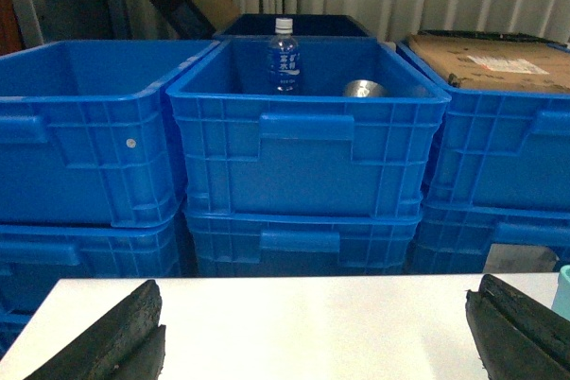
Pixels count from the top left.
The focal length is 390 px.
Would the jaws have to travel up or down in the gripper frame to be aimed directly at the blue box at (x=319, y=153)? down
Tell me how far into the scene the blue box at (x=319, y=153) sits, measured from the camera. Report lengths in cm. 44.5 centimeters
